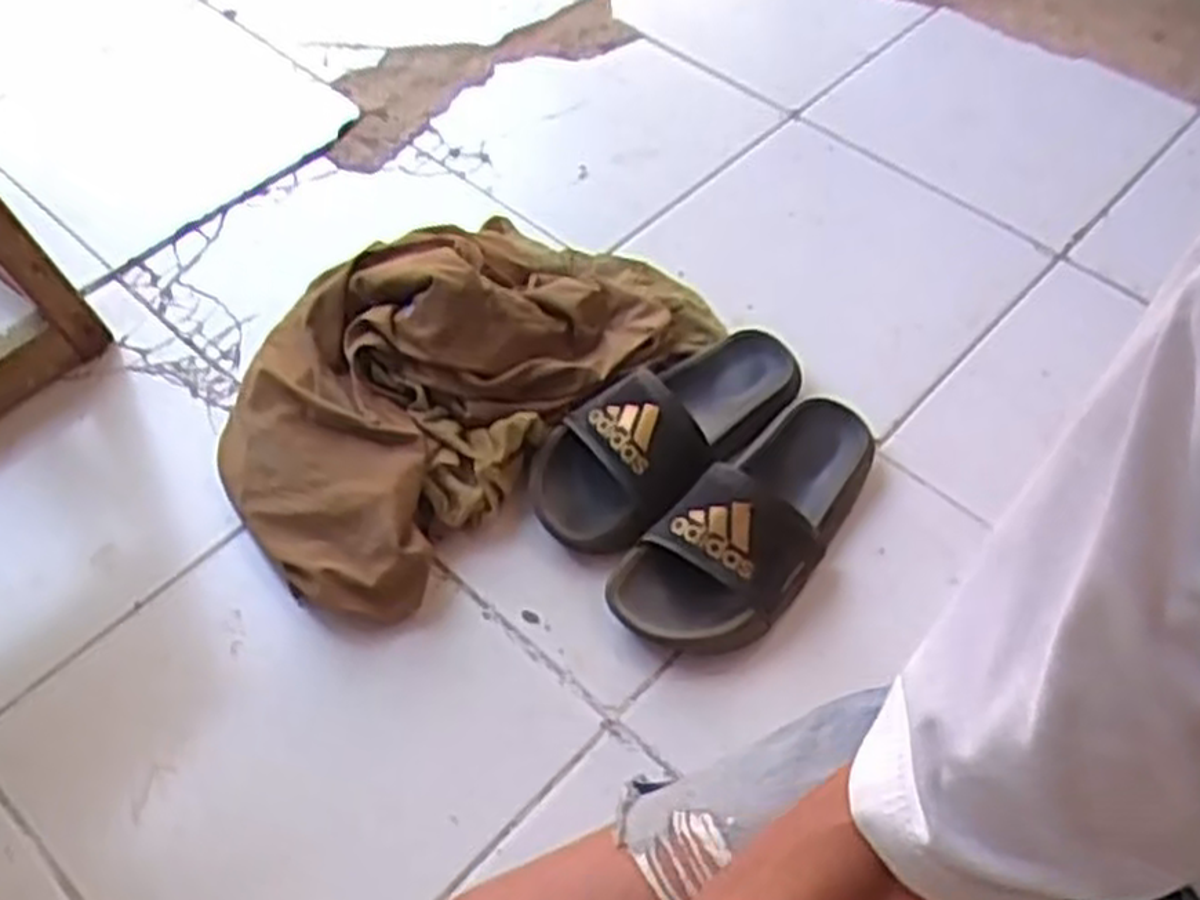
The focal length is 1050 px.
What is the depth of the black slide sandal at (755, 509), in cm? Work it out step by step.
Edge pixels: (862, 417), (647, 640)
True size ≈ 23.4 cm
Apparent size = √((862 - 647)² + (640 - 417)²) = 310 px
Distance from the camera = focal length × true size / apparent size = 1050 × 23.4 / 310 = 79.3 cm
